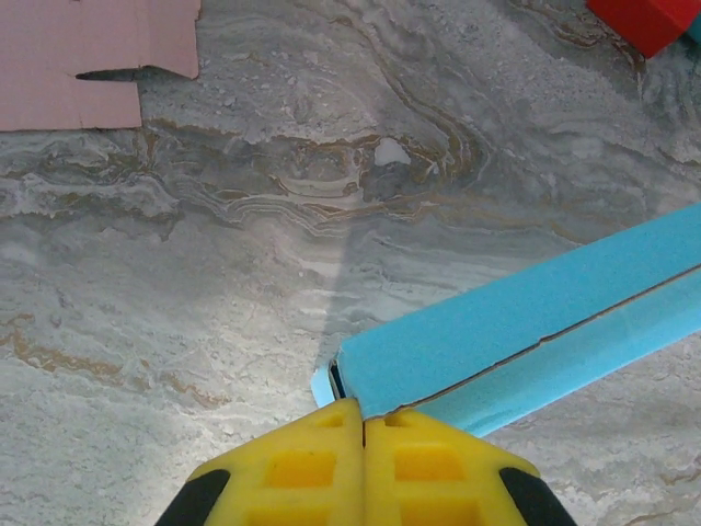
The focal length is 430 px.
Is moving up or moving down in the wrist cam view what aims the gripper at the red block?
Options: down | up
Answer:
up
